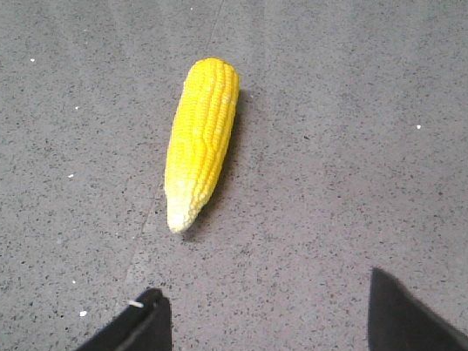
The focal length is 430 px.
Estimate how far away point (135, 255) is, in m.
0.33
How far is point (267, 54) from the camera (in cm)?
48.3
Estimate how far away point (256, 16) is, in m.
0.53
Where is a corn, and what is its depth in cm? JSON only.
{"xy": [201, 128], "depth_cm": 34.8}
